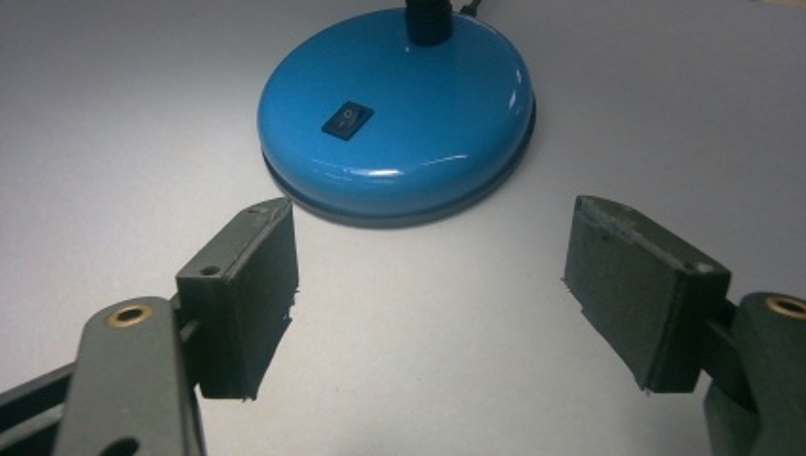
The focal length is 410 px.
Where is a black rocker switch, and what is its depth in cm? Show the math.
Position in the image: (346, 118)
Edge pixels: (332, 135), (362, 105)
Apparent span = sqrt((362 - 332)^2 + (135 - 105)^2) = 42 px
Physical span ≈ 2.0 cm
Depth = focal length * physical span / apparent span = 410 * 2.0 / 42 = 19.5 cm
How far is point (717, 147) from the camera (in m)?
0.19
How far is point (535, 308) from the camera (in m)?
0.16
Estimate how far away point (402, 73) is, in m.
0.20
